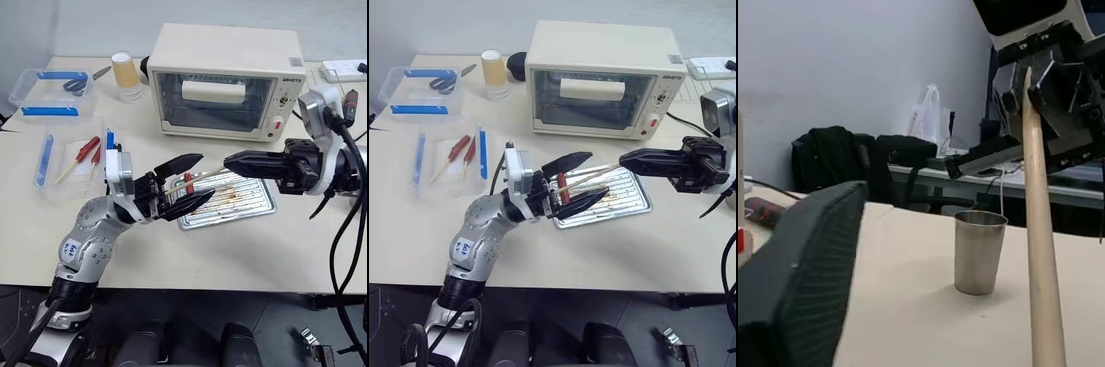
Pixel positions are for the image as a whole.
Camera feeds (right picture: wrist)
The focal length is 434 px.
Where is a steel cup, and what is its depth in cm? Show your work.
Location: (978, 249)
Edge pixels: (980, 211), (980, 294)
Size in the image = 294 − 211 = 83 px
Actual size ≈ 9.8 cm
Distance = focal length × actual size / size in the image = 434 × 9.8 / 83 = 51.2 cm
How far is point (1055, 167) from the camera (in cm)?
21.7
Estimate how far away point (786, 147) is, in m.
1.025
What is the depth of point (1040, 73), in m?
0.195
